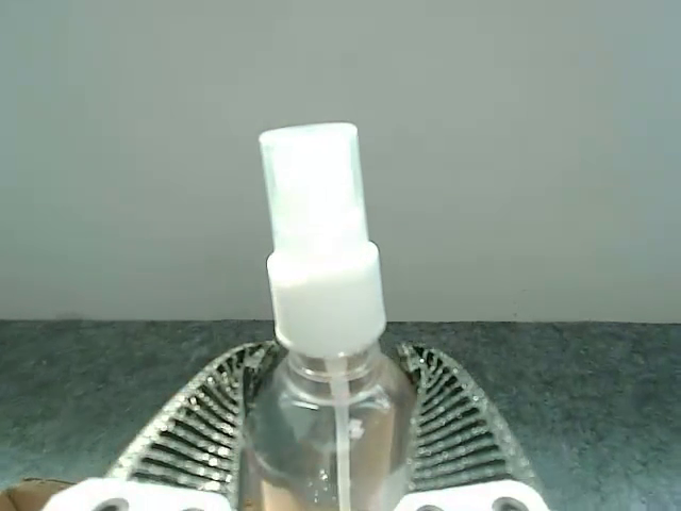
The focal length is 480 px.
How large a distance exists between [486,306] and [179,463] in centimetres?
23.6

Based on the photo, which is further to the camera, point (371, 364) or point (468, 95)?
point (468, 95)

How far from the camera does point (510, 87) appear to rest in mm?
228

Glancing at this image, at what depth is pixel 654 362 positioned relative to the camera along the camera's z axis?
0.857 ft

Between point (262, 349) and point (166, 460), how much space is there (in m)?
0.04

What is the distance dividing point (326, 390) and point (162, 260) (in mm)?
214

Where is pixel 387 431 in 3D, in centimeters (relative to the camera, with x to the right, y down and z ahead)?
(0.8, 3.7, 10.2)

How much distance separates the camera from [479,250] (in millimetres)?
273

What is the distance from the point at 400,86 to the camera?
0.754 feet

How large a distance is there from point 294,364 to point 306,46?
0.17 m

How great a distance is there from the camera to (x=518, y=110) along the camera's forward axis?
0.23m

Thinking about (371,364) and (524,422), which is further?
(524,422)

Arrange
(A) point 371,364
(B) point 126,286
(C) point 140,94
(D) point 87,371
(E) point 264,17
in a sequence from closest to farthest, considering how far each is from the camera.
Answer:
(A) point 371,364, (E) point 264,17, (C) point 140,94, (D) point 87,371, (B) point 126,286

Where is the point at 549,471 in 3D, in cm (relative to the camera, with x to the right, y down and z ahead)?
(8.5, 9.3, 20.8)

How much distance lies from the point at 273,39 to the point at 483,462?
202mm

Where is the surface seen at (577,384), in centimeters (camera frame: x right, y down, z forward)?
(11.6, 6.7, 24.9)

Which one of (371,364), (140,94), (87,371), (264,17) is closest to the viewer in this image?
(371,364)

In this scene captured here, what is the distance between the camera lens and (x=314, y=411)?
4.08 inches

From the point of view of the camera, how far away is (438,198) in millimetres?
258

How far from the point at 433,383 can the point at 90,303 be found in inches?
10.75

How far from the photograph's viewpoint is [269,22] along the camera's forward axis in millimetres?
218

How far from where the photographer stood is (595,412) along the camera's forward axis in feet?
0.77

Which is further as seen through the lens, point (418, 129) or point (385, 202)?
point (385, 202)
